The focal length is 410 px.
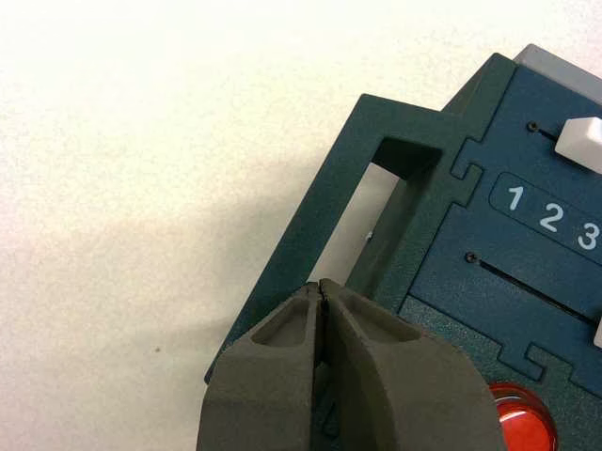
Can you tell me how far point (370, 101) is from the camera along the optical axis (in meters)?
0.15

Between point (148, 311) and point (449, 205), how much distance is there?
0.528 ft

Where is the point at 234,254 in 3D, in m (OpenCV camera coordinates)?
(-0.036, 0.016, 0.223)

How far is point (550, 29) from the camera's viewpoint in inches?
10.08

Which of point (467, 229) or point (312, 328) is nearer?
point (312, 328)

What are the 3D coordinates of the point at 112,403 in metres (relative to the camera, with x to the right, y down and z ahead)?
(-0.098, 0.093, 0.208)

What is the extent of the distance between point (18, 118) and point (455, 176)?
0.23 meters

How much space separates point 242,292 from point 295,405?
154 millimetres

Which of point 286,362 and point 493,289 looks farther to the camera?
point 493,289

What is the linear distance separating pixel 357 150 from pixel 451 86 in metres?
0.14

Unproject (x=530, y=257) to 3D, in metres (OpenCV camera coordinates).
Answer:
(0.080, 0.011, 0.143)

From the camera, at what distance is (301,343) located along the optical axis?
9.0 centimetres

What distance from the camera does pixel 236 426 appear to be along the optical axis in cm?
6.9

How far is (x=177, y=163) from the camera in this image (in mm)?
229

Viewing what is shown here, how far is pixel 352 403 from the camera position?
10.3 cm

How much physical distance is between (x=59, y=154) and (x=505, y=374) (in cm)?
24.0

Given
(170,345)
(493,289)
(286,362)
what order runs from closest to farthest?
(286,362) < (493,289) < (170,345)

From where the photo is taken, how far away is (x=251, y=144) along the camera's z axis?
0.23 metres

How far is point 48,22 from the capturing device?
0.774 ft

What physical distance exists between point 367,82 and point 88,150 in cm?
16.5

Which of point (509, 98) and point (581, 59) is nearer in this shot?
point (509, 98)

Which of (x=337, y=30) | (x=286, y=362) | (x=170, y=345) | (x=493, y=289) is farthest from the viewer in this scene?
(x=337, y=30)

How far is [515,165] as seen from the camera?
0.15 meters
